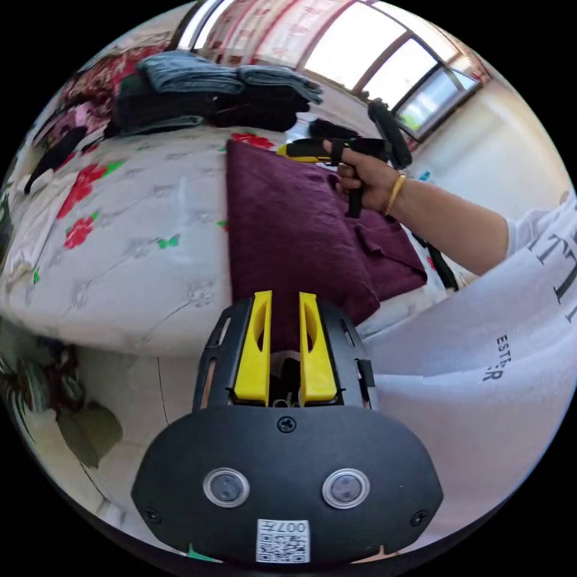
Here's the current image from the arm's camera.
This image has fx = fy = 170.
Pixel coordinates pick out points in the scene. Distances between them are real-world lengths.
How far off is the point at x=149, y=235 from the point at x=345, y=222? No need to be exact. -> 43 centimeters
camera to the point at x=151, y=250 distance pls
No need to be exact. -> 21 centimeters
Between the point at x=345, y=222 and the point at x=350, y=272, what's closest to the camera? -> the point at x=350, y=272
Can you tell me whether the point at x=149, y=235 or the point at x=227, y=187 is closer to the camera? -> the point at x=149, y=235
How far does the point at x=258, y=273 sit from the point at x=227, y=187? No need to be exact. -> 22 centimeters
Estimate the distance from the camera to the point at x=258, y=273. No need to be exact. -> 26 centimeters
